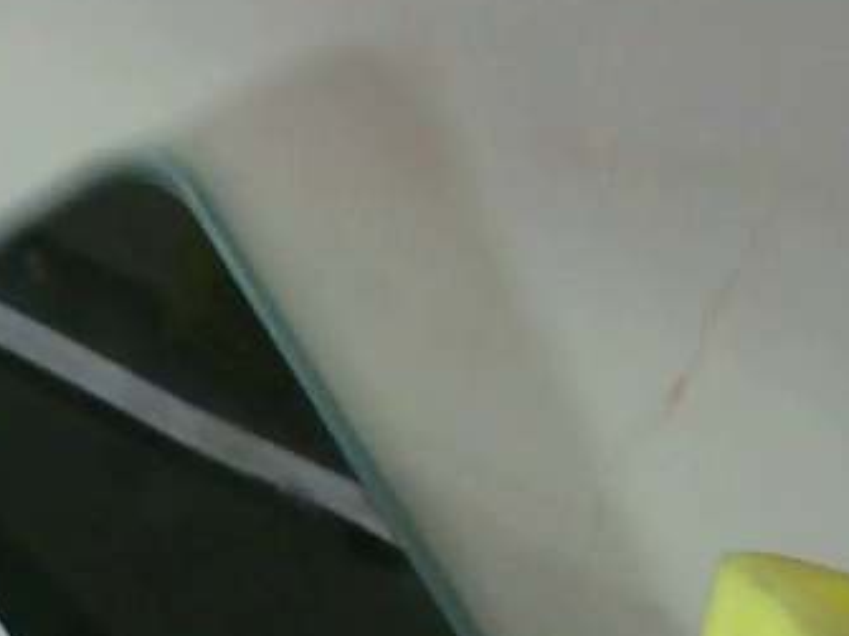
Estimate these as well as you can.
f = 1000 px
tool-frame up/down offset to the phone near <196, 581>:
Down by 2.0 inches
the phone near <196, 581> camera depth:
6.5 inches
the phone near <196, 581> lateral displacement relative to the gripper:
Left by 0.7 inches
